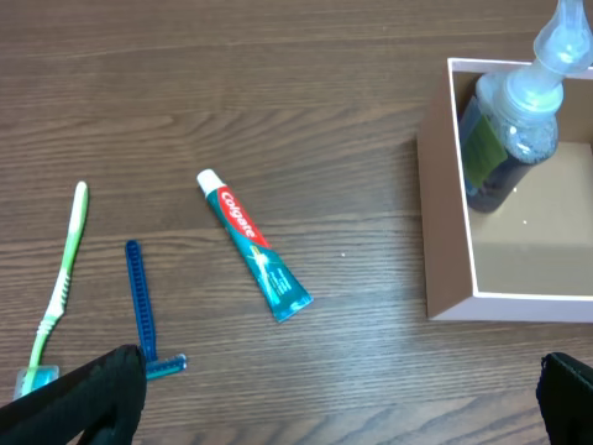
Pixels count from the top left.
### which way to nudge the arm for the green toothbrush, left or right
Left, no doubt.

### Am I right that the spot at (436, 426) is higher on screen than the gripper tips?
No.

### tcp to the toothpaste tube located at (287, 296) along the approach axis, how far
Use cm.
Approx. 19.2 cm.

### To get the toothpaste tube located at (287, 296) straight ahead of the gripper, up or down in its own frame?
Shift down.

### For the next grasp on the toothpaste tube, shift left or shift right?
Looks like left.

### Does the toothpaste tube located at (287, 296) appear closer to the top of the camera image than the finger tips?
Yes.

